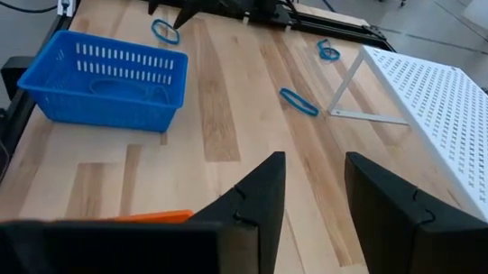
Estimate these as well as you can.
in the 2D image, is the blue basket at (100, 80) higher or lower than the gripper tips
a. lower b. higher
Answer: b
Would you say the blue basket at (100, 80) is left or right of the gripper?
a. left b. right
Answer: a
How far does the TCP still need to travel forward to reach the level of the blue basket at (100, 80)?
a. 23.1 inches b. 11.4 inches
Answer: b
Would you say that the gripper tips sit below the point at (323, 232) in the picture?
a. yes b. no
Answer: b
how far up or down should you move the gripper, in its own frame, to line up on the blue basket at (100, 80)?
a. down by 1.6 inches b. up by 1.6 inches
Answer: a
